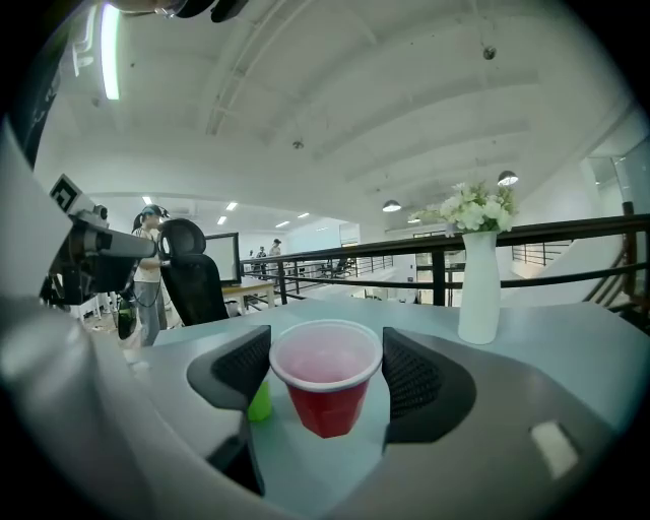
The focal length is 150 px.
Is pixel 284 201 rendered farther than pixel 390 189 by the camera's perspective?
No

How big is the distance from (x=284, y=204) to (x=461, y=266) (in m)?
7.902

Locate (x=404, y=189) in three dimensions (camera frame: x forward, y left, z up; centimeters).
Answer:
(499.2, -279.8, 224.1)

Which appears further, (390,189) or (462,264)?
(462,264)

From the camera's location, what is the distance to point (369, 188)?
17.257ft

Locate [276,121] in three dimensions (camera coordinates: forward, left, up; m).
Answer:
(2.268, 0.955, 2.428)

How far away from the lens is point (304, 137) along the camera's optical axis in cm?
289.1

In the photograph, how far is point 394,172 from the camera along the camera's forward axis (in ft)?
13.973

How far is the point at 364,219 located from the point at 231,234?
556.2cm

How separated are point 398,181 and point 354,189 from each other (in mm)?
1557

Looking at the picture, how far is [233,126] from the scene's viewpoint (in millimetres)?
2046

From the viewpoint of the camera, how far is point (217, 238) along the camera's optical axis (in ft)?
3.949

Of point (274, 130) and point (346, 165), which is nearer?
point (274, 130)

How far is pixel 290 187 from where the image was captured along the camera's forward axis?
11.621 feet

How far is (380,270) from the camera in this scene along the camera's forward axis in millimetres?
6496

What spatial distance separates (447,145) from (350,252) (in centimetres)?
437.9

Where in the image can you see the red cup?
(328,382)

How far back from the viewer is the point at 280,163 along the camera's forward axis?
318.3cm
